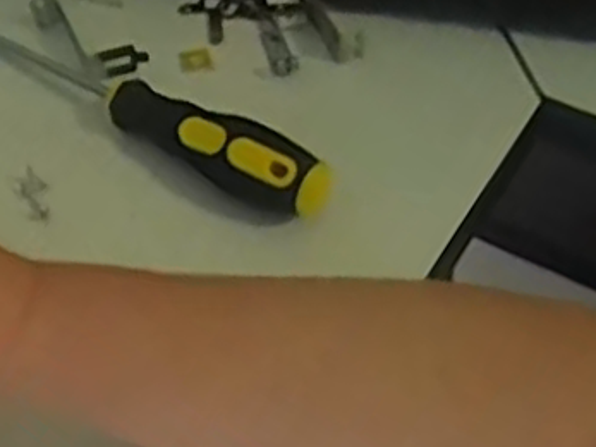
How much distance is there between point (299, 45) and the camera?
48.8 centimetres

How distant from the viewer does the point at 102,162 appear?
43.8cm

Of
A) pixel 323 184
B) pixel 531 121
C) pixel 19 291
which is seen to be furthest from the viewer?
pixel 531 121

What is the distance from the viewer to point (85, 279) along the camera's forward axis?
296 millimetres

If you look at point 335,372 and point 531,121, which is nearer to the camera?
point 335,372

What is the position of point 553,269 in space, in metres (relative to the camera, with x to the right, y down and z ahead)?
(0.144, 0.025, 0.598)

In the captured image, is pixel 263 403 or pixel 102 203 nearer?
pixel 263 403

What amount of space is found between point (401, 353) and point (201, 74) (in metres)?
0.21

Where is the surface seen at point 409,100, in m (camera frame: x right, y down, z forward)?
(0.051, -0.057, 0.476)

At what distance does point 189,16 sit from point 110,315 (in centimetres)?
25.1

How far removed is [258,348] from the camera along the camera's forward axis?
11.69 inches

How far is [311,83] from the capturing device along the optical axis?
0.47m

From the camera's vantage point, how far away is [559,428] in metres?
0.31

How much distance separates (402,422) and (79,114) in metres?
0.22

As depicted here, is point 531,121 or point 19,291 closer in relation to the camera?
point 19,291

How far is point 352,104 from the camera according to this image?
47.3cm

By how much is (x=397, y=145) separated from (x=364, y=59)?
43 mm

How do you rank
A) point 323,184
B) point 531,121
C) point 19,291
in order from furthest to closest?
point 531,121 → point 323,184 → point 19,291

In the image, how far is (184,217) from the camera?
0.42m

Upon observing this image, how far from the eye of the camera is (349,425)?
11.84 inches

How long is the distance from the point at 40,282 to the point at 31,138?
174 millimetres

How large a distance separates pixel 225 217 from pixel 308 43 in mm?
111

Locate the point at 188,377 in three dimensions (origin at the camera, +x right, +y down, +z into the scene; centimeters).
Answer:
(-3.1, 4.3, 29.4)
